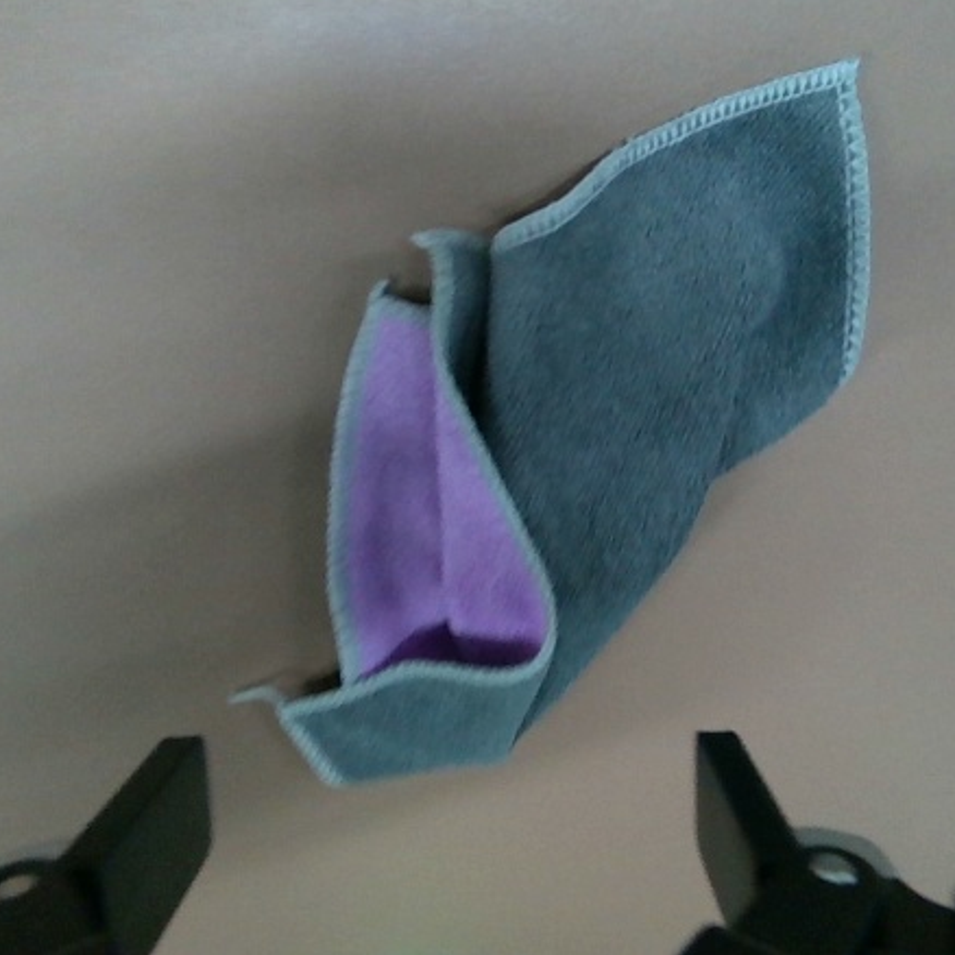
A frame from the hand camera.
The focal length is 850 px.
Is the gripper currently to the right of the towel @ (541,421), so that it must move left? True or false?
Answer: false
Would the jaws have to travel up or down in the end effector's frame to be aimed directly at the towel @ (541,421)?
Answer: up
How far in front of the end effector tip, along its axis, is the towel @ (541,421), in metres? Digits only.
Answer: 0.079
